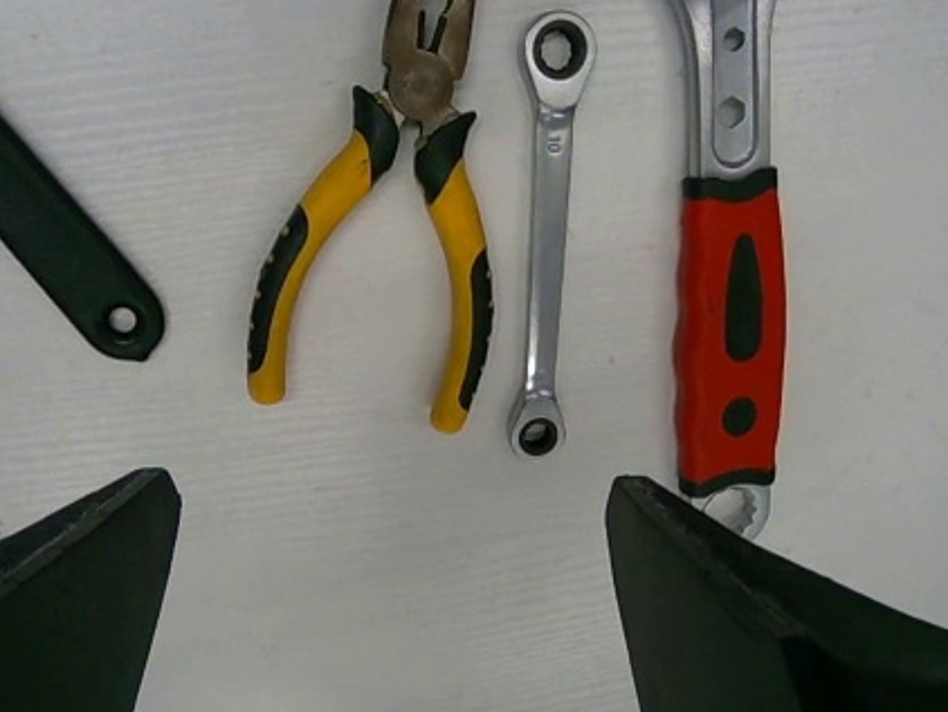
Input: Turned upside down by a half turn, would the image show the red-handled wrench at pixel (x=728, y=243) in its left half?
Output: yes
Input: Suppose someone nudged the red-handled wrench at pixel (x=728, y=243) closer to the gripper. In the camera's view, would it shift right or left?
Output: left
